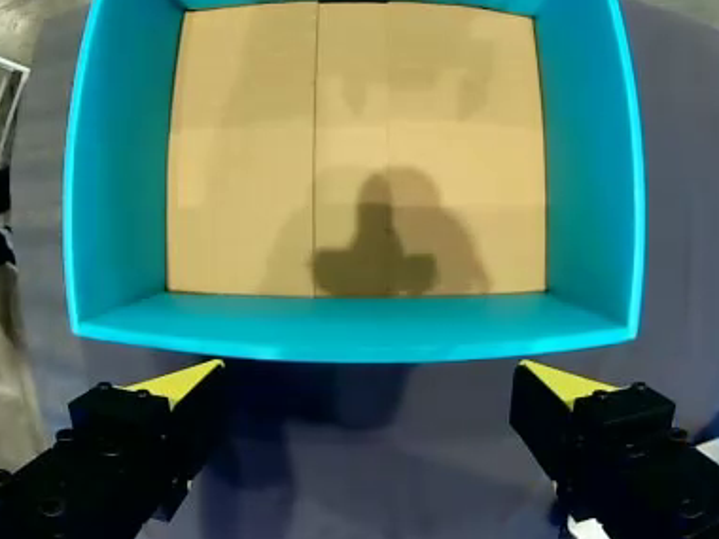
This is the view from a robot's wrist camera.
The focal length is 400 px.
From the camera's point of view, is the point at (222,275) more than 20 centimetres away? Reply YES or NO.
YES.
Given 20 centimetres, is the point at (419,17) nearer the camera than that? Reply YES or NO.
NO.
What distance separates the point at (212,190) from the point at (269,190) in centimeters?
Approx. 5.5 centimetres.
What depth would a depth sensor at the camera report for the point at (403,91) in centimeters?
Approx. 32.7 centimetres.
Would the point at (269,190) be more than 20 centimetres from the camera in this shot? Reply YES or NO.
YES.
